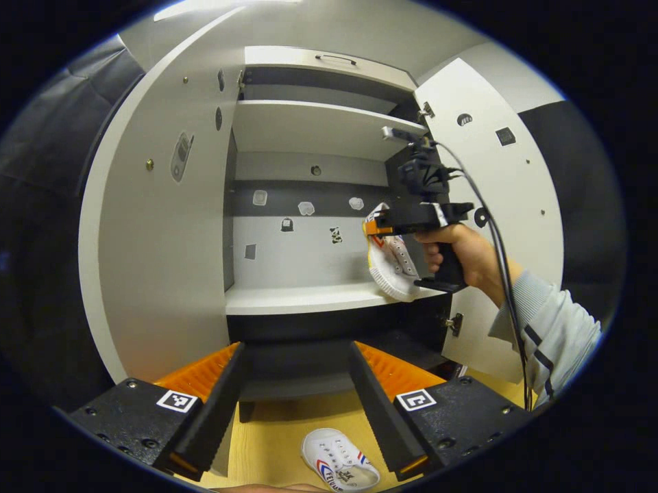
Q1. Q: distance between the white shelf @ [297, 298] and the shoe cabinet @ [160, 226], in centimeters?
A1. 30.0 cm

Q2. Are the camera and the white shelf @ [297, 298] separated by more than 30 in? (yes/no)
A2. no

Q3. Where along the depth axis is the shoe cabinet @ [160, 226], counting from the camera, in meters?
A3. 0.109 m

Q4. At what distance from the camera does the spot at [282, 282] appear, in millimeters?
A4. 592 mm

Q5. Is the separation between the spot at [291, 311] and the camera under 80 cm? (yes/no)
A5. yes

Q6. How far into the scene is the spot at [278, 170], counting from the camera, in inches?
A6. 23.2 in

